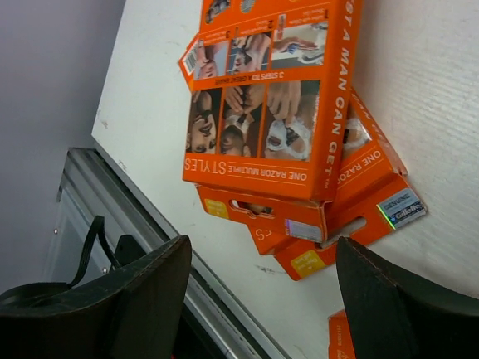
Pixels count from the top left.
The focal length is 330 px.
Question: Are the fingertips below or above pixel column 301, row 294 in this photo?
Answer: Above.

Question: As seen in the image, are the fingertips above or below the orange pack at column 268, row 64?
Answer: Below.

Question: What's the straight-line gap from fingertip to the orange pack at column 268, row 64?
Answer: 3.6 inches.

